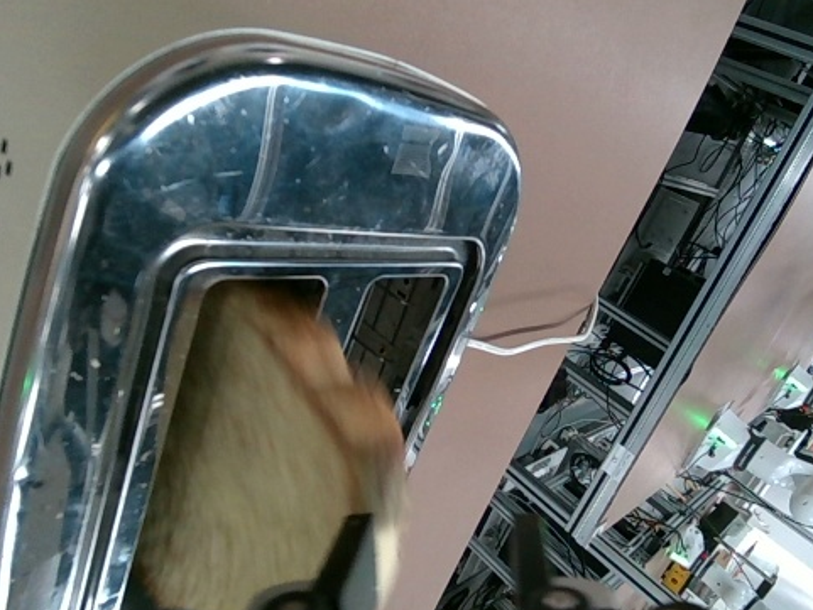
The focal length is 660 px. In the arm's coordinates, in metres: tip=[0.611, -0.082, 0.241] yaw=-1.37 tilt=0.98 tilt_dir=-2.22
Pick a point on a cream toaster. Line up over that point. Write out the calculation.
Cream toaster: pixel (196, 156)
Where the gripper would land: (404, 507)
Offset right in the image: about -0.005 m
Offset up in the image: about 0.088 m
Image right, in the arm's axes = (cos(yaw), sin(yaw)) = (cos(-1.37), sin(-1.37)) = (0.199, -0.980)
Image up, in the arm's axes = (-sin(yaw), cos(yaw)) = (0.980, 0.199)
Move = offset right * image right + offset up * image up = -0.005 * (0.199, -0.980) + 0.088 * (0.980, 0.199) = (0.085, 0.022) m
New position = tip + move = (0.611, -0.082) + (0.085, 0.022) = (0.696, -0.060) m
Distance to move = sqrt(0.085^2 + 0.022^2) = 0.088 m
Lined up before moving (within 0.02 m)? 0.088 >= 0.02, so no
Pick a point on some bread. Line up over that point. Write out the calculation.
Bread: pixel (266, 462)
Where the gripper would land: (404, 507)
Offset right in the image: about -0.020 m
Offset up in the image: about 0.013 m
Image right, in the arm's axes = (cos(yaw), sin(yaw)) = (cos(-1.37), sin(-1.37)) = (0.199, -0.980)
Image up, in the arm's axes = (-sin(yaw), cos(yaw)) = (0.980, 0.199)
Move = offset right * image right + offset up * image up = -0.020 * (0.199, -0.980) + 0.013 * (0.980, 0.199) = (0.009, 0.022) m
New position = tip + move = (0.611, -0.082) + (0.009, 0.022) = (0.620, -0.060) m
Distance to move = sqrt(0.009^2 + 0.022^2) = 0.024 m
Lined up before moving (within 0.02 m)? 0.024 >= 0.02, so no
